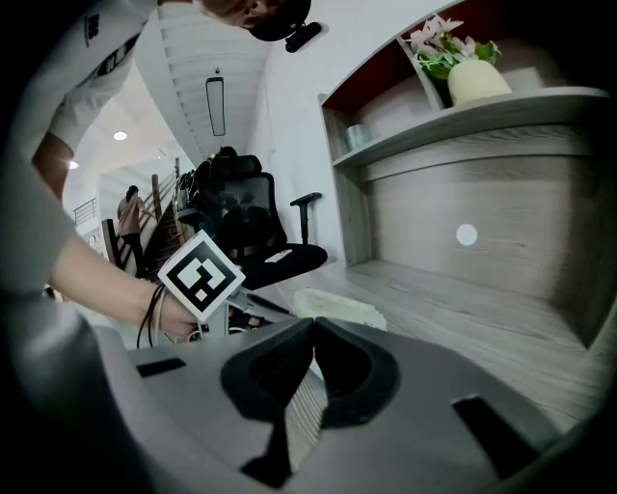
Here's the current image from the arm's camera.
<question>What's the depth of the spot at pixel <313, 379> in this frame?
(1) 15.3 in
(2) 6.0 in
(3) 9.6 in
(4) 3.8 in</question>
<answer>2</answer>
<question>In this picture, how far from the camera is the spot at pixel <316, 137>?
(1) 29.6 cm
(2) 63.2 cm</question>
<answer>2</answer>
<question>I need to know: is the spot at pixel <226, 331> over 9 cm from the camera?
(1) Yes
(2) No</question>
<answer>1</answer>
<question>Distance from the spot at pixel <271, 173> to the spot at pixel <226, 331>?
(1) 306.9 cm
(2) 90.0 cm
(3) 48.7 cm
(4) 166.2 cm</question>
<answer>4</answer>
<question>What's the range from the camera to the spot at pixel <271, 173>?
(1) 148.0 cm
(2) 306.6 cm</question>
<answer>1</answer>
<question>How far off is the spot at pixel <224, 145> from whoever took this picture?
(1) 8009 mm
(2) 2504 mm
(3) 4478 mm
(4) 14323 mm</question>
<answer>2</answer>
